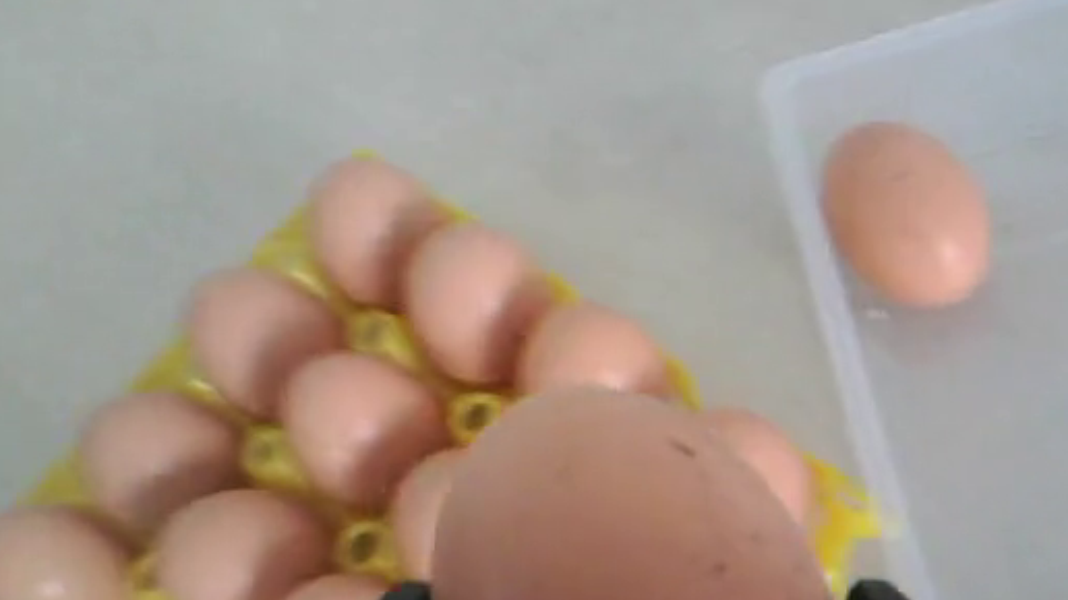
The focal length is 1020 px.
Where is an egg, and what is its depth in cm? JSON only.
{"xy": [905, 207], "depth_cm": 29.3}
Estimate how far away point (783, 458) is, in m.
0.25
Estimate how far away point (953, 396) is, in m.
0.31
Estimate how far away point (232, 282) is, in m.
0.31
